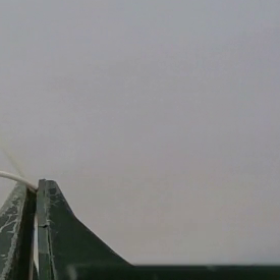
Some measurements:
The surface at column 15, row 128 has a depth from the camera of 67.3 centimetres.
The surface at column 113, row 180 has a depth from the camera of 74.4 centimetres.
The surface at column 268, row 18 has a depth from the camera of 69.0 centimetres.
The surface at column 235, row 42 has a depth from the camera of 69.3 centimetres.
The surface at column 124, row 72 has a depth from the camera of 67.5 centimetres.
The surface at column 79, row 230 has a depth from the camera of 9.7 centimetres.
